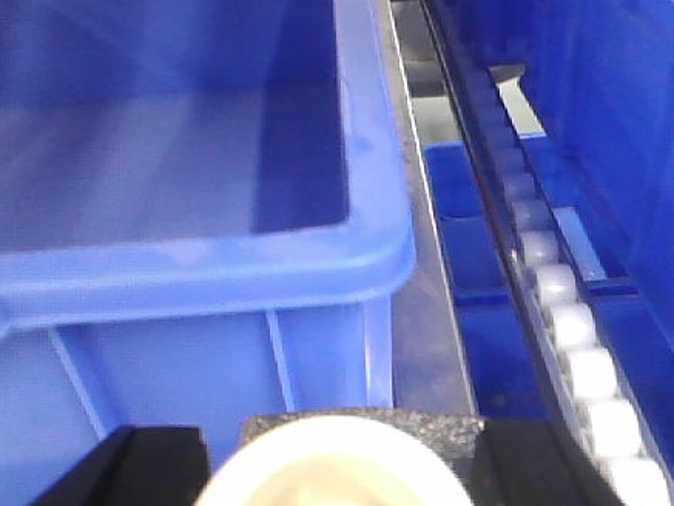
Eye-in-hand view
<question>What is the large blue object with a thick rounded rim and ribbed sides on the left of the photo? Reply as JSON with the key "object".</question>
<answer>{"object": "plastic bin"}</answer>
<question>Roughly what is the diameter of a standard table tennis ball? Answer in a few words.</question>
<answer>about 40 millimetres</answer>
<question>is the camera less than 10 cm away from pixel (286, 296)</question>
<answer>No</answer>
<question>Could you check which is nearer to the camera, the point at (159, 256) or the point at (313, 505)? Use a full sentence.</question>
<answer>Of the point at (159, 256) and the point at (313, 505), the one in front from the camera's view is the point at (313, 505).</answer>
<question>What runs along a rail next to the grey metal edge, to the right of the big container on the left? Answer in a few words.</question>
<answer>a row of small white rollers</answer>
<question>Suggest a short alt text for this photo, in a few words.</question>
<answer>Blue plastic bins beside a roller track</answer>
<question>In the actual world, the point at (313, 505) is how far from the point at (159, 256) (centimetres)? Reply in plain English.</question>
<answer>Straight-line distance, the point at (313, 505) to the point at (159, 256): 12.7 cm.</answer>
